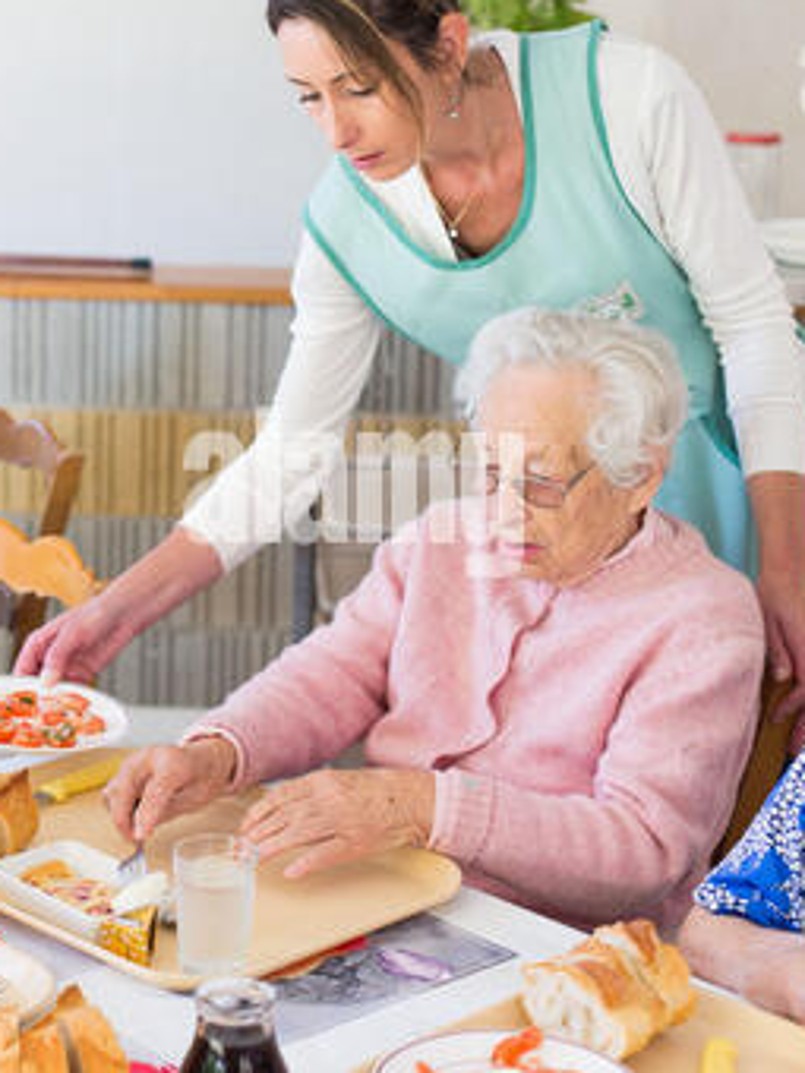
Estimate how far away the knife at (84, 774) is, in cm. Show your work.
Edges: (35, 792), (121, 763)
Physical span parallel to the image plane ≈ 8.1 cm
Span in the image = √((121 - 35)² + (792 - 763)²) = 91 px
Focal length ≈ 1780 px
Distance = focal length · physical span / span in the image = 1780 · 8.1 / 91 = 158.4 cm
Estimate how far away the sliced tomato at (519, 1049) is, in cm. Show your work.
Edges: (492, 1062), (542, 1035)
Physical span parallel to the image plane ≈ 3.5 cm
Span in the image = √((542 - 492)² + (1062 - 1035)²) = 57 px
Distance = focal length · physical span / span in the image = 1780 · 3.5 / 57 = 109.3 cm
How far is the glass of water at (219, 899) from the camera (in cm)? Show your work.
Edges: (213, 833), (213, 979)
Physical span parallel to the image plane ≈ 10.0 cm
Span in the image = 979 - 833 = 146 px
Distance = focal length · physical span / span in the image = 1780 · 10.0 / 146 = 121.9 cm
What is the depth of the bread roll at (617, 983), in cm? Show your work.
Edges: (531, 1025), (675, 947)
Physical span parallel to the image plane ≈ 10.5 cm
Span in the image = √((675 - 531)² + (1025 - 947)²) = 164 px
Distance = focal length · physical span / span in the image = 1780 · 10.5 / 164 = 114.0 cm
